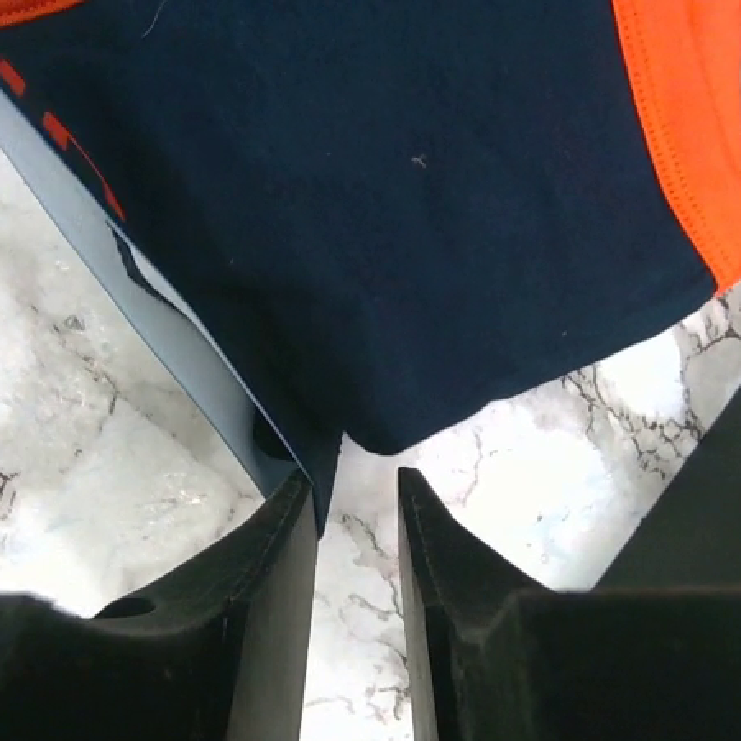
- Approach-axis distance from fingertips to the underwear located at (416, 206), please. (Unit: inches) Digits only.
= 1.9
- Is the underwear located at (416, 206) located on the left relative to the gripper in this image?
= No.
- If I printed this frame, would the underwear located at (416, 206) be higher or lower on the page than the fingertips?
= Higher.
